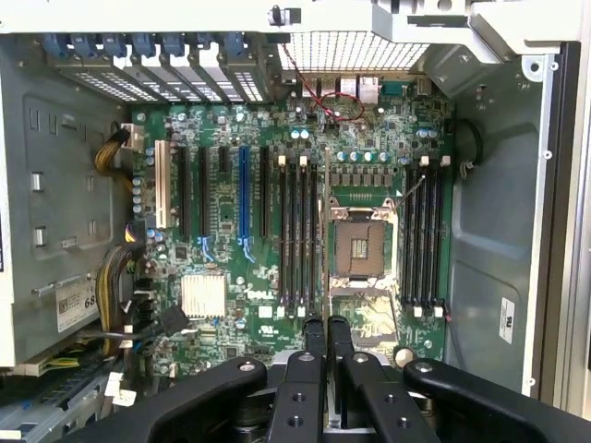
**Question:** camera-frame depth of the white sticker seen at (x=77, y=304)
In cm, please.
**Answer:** 30.0

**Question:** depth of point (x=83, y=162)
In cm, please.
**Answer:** 30.2

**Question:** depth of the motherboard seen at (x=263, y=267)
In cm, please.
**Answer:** 37.5

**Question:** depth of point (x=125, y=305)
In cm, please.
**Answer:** 38.1

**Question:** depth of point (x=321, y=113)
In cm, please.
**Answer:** 36.0

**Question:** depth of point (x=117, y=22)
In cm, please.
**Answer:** 21.0

